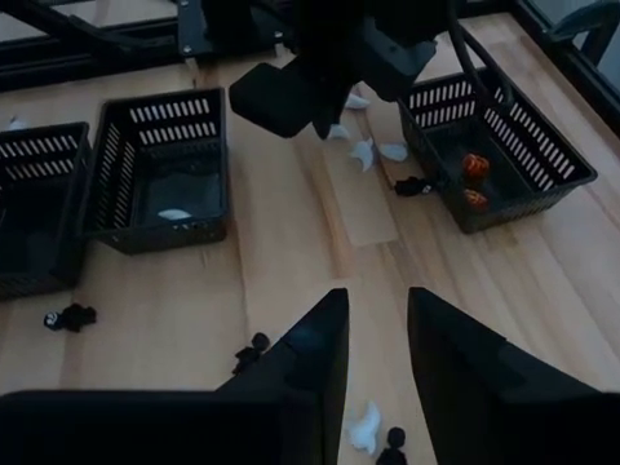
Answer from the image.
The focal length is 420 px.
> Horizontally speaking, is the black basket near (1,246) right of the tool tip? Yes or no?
No
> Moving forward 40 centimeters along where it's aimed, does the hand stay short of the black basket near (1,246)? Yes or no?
No
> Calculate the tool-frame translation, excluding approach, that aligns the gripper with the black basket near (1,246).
Left 30.1 centimeters, then down 8.2 centimeters
